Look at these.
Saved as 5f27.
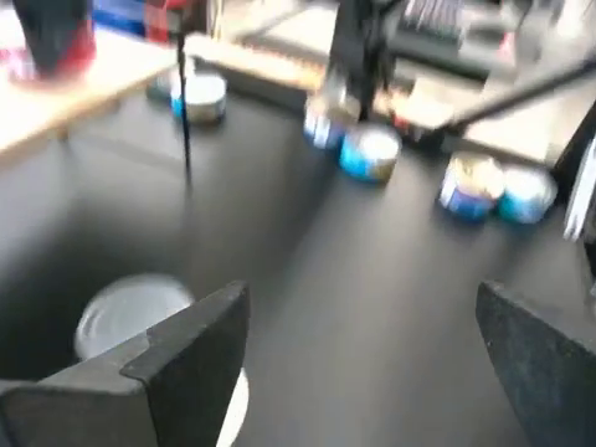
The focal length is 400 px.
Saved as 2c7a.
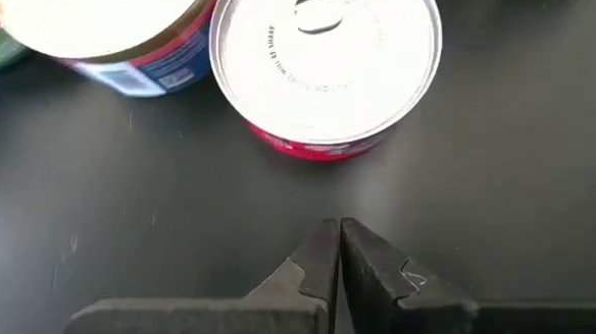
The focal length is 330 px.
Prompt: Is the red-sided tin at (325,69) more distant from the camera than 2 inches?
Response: Yes.

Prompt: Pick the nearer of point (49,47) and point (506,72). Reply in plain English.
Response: Point (49,47) sits closer.

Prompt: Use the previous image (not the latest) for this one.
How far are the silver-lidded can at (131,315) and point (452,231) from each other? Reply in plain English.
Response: It comes to 15.5 inches.

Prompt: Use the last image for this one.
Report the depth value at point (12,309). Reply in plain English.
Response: It's 5.5 inches away.

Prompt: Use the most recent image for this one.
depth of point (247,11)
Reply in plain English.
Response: Estimated at 4.4 inches.

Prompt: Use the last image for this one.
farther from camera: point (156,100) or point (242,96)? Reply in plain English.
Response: Point (156,100).

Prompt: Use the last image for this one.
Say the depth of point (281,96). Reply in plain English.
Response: Estimated at 4.2 inches.

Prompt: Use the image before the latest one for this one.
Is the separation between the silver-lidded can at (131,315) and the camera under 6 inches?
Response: No.

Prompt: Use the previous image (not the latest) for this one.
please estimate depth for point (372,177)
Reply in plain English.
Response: Roughly 23.1 inches from the viewpoint.

